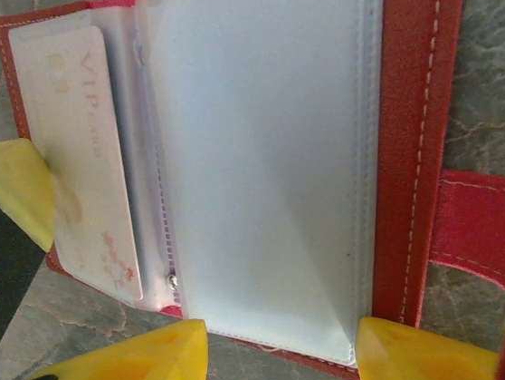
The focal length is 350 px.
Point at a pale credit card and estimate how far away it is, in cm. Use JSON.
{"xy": [62, 67], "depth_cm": 11.0}
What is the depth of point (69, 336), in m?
0.189
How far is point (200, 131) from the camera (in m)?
0.090
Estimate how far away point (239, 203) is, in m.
0.092
